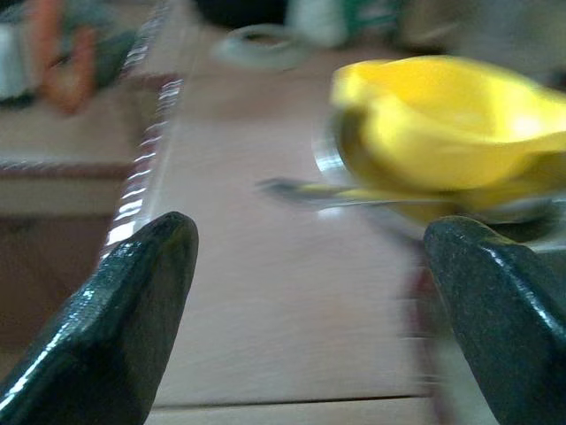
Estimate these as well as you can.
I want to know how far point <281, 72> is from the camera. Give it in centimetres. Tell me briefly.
The estimated depth of point <281, 72> from the camera is 37.1 centimetres.
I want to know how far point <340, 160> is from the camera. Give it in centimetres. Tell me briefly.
The estimated depth of point <340, 160> from the camera is 23.3 centimetres.
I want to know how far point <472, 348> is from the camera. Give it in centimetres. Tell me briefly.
The estimated depth of point <472, 348> from the camera is 7.7 centimetres.
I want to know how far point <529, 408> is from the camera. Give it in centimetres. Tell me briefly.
The estimated depth of point <529, 408> from the camera is 6.1 centimetres.
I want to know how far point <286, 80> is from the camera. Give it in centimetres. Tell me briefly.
The estimated depth of point <286, 80> from the camera is 36.0 centimetres.
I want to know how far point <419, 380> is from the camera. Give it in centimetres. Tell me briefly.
The estimated depth of point <419, 380> from the camera is 16.3 centimetres.
